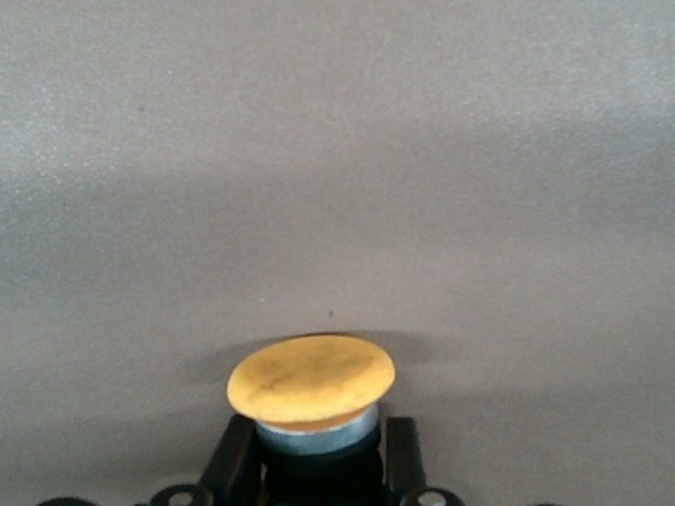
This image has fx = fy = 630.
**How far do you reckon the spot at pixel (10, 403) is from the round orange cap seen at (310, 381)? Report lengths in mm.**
89 mm

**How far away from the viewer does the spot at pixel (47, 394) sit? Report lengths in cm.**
17 cm

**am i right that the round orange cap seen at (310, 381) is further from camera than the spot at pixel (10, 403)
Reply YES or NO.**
NO

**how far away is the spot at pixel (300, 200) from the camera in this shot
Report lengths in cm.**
16 cm

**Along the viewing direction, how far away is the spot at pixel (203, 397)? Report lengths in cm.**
17 cm

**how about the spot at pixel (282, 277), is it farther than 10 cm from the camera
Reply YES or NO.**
YES

